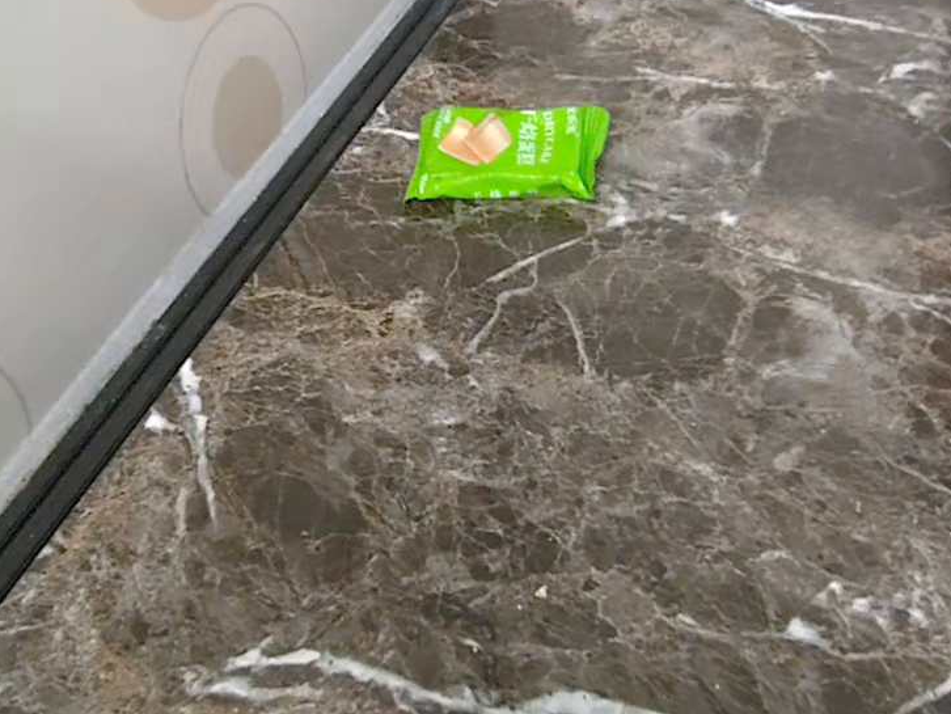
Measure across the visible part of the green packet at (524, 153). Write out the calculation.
True size ≈ 7.7 cm
Edges: (419, 153), (600, 153)
Apparent size = 600 - 419 = 181 px
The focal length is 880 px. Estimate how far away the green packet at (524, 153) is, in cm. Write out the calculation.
Depth = focal length × true size / apparent size = 880 × 7.7 / 181 = 37.4 cm
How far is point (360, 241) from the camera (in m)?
0.361
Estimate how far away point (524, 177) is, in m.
0.360
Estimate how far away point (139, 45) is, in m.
0.368
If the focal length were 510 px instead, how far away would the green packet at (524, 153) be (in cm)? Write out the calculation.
Depth = focal length × true size / apparent size = 510 × 7.7 / 181 = 21.7 cm
